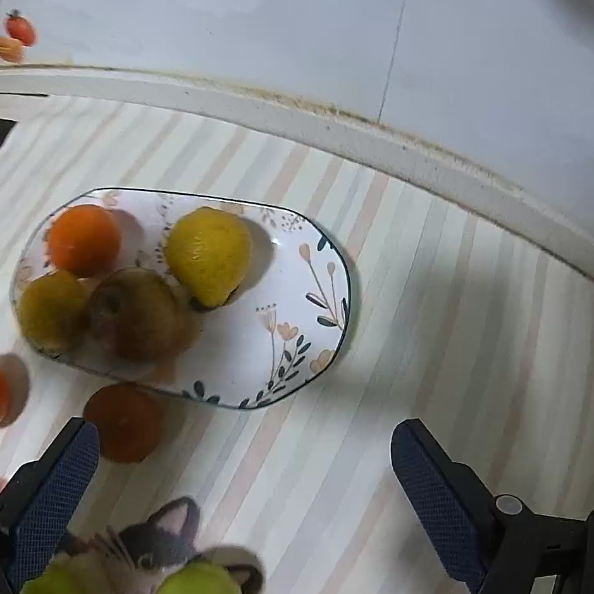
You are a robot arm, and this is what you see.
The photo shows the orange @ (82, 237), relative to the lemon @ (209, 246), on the left.
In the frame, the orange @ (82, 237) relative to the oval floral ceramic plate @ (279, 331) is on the left.
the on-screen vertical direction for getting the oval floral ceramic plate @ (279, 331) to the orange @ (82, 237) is up
